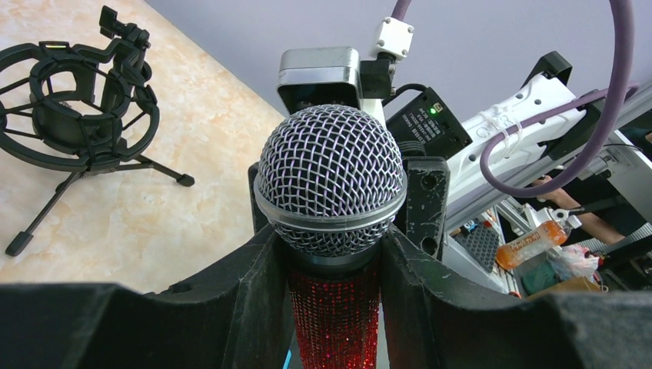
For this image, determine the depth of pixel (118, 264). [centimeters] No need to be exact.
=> 34
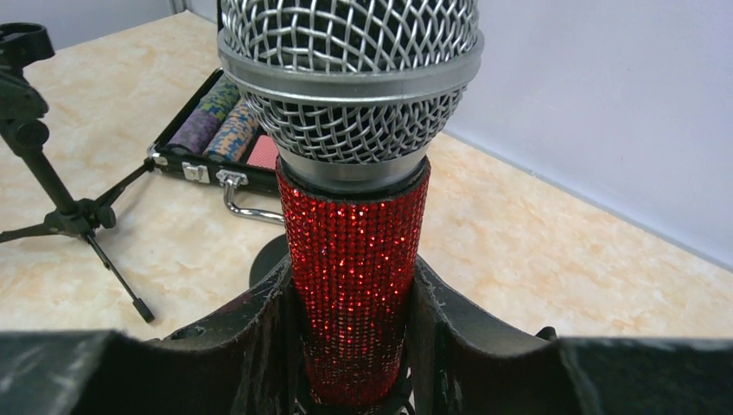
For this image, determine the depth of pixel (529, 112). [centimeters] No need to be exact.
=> 54
